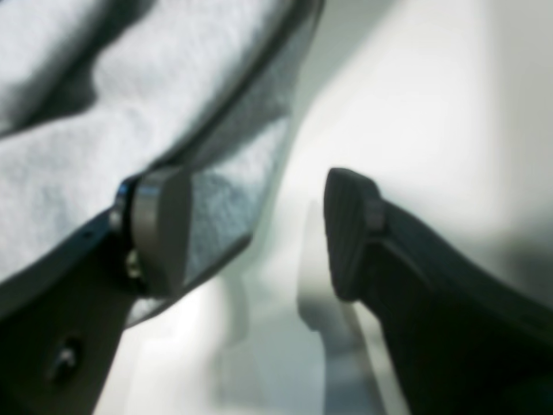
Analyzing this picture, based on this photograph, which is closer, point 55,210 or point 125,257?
point 125,257

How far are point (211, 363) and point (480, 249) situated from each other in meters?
0.121

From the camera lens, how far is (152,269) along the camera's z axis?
8.2 centimetres

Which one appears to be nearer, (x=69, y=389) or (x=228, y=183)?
(x=69, y=389)

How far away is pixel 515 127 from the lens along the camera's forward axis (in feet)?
0.426

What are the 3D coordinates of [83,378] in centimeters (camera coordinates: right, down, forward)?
(-4.3, 3.8, 6.7)

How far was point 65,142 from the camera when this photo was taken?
0.408 feet

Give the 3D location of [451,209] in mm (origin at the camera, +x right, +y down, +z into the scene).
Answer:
(69, 1, 130)

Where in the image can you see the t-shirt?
(28, 161)

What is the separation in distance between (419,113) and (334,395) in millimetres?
122

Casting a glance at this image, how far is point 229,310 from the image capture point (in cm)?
14.1

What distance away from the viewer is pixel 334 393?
13.2cm

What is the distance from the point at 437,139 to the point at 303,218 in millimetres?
63

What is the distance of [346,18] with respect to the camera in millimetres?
142

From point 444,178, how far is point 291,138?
0.211ft

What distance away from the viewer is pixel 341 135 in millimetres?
139

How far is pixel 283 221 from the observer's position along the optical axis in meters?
0.141
